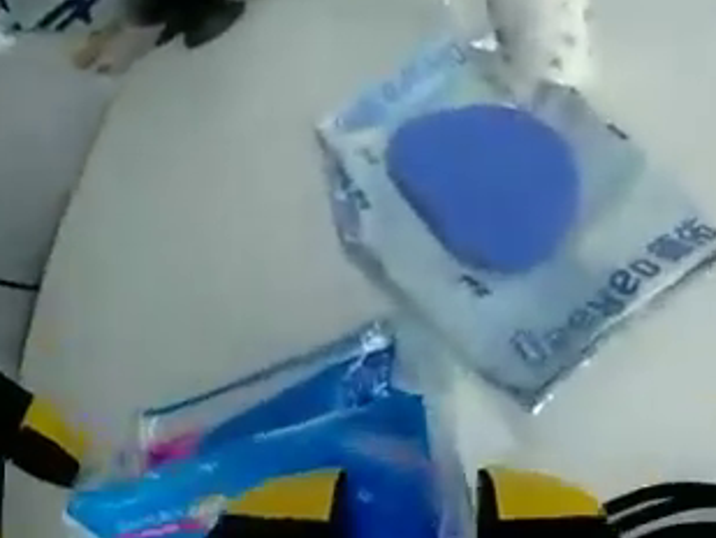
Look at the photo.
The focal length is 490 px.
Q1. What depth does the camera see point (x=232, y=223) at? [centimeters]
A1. 26.9 centimeters

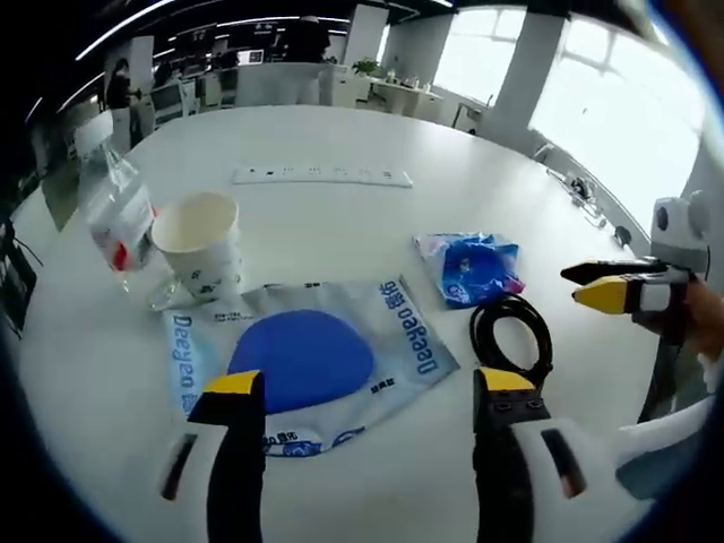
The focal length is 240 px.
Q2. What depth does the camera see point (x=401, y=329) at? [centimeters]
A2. 18.6 centimeters

